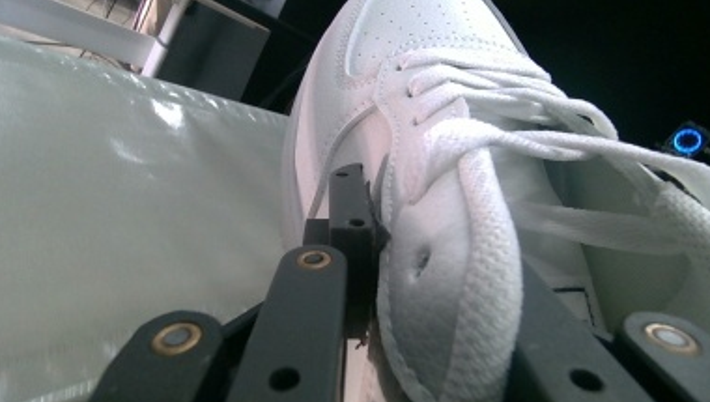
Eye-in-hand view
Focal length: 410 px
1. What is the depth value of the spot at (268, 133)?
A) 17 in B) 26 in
A
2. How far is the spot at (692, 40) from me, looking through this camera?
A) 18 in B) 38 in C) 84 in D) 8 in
B
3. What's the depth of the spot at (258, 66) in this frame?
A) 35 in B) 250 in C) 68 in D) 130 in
C
